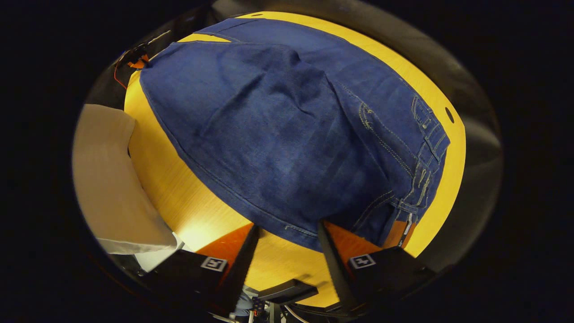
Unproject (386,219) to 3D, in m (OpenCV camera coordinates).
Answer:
(0.115, 0.071, 0.127)

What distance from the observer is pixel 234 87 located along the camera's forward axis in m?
0.15

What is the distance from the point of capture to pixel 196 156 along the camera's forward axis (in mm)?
140

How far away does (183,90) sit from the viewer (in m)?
0.15

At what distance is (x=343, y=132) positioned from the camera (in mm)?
143

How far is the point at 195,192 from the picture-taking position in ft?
0.47

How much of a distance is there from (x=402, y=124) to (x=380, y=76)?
108 millimetres

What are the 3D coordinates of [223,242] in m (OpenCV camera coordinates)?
(-0.050, 0.070, 0.091)

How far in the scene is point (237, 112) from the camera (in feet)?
0.49

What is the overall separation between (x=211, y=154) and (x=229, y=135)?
1.21 inches

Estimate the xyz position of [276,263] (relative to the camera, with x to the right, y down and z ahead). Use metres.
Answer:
(-0.013, 0.131, 0.132)

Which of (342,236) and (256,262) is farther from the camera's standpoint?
(256,262)

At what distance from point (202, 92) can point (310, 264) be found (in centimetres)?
29.1

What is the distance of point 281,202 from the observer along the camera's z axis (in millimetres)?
137

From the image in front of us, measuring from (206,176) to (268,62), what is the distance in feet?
0.59

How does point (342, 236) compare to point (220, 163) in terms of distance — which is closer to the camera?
point (342, 236)

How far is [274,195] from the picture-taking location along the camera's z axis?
13.8 centimetres

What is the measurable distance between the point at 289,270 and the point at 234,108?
9.05 inches

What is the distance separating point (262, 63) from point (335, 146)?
6.20 inches

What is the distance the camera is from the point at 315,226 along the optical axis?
0.13 m
